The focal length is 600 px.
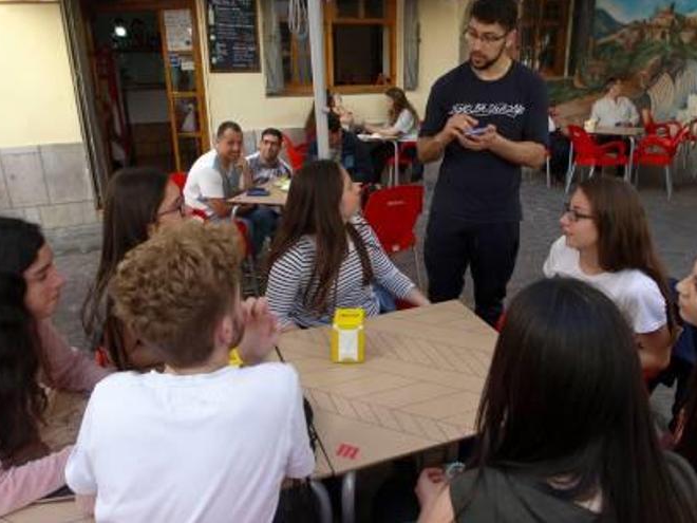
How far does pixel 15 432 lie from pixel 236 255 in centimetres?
77

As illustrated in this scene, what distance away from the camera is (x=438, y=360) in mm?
1932

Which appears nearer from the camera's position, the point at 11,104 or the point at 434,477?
the point at 434,477

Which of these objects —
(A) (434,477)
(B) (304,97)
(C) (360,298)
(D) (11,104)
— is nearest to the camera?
(A) (434,477)

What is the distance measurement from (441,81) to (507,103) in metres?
0.35

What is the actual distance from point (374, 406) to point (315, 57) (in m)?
2.01

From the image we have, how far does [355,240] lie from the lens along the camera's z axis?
2495 millimetres

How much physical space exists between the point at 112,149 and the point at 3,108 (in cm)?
186

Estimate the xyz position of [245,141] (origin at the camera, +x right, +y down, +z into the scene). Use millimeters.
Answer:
(-1250, -1465, 7381)

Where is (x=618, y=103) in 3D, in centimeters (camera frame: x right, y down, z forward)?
(384, -226, 845)

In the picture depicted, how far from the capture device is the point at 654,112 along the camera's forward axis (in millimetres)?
10579

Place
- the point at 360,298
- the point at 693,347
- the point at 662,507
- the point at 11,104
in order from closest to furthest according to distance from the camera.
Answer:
1. the point at 662,507
2. the point at 693,347
3. the point at 360,298
4. the point at 11,104

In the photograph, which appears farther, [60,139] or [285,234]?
[60,139]

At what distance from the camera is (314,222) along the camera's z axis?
2.37 m

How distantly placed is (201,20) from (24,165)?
98.3 inches

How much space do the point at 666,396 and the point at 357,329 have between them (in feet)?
6.53

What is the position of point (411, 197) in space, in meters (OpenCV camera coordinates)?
(0.42, -0.43, 3.97)

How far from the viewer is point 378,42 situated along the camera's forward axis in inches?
319

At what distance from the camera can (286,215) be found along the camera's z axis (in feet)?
7.93

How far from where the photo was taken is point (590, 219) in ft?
7.01

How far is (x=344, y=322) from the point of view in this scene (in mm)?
1923

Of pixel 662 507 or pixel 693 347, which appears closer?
pixel 662 507

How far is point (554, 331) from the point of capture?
38.3 inches
